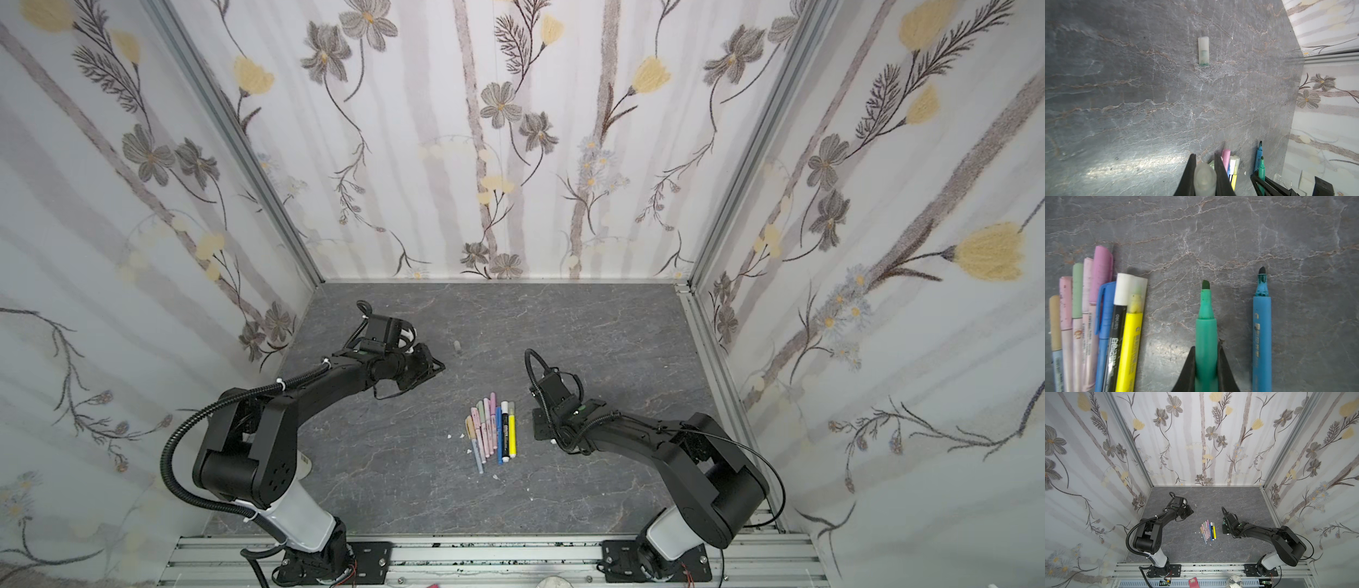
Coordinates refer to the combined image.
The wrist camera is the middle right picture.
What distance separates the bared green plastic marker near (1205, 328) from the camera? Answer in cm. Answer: 7.2 centimetres
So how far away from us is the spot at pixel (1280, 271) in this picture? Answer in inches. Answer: 4.3 inches
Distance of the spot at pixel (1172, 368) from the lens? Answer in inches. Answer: 4.6 inches
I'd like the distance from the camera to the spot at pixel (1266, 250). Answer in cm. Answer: 11.1 centimetres
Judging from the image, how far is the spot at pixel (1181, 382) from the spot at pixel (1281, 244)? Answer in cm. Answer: 13.6 centimetres
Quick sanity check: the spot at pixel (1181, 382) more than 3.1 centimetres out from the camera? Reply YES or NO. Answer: YES
